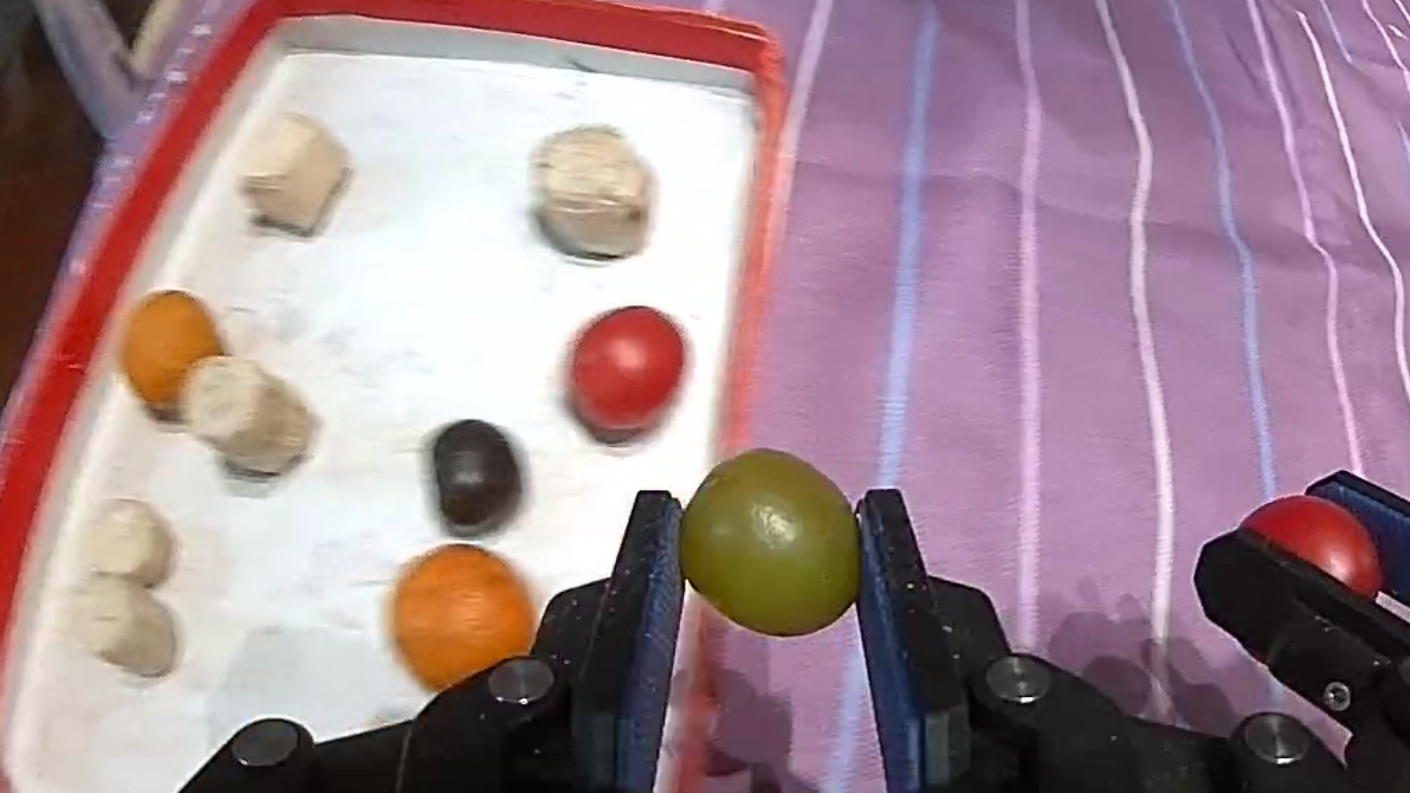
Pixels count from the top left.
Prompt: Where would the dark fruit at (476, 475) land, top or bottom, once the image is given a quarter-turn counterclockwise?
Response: Bottom.

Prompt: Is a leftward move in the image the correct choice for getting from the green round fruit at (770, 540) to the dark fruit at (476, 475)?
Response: Yes.

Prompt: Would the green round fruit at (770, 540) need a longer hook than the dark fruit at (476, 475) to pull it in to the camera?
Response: No.

